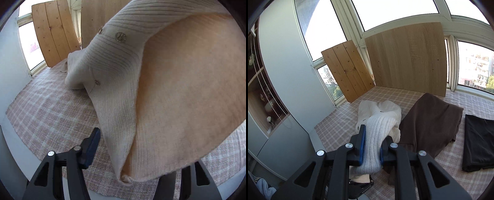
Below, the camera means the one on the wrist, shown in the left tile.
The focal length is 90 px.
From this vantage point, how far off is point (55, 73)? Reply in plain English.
The estimated depth of point (55, 73) from the camera is 29.9 cm.

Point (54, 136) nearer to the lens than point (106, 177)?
Nope

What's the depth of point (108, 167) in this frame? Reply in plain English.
The distance from the camera to point (108, 167) comes out to 11.2 cm.

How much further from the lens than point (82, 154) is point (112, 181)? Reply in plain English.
From the camera, point (112, 181) is more distant than point (82, 154) by 3.4 cm.

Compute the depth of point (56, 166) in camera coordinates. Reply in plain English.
Point (56, 166) sits 4.8 cm from the camera.

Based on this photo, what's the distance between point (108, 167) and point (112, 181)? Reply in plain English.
As the crow flies, point (108, 167) to point (112, 181) is 2.4 cm.

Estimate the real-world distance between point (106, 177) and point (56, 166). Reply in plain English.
Point (106, 177) and point (56, 166) are 8.0 cm apart.

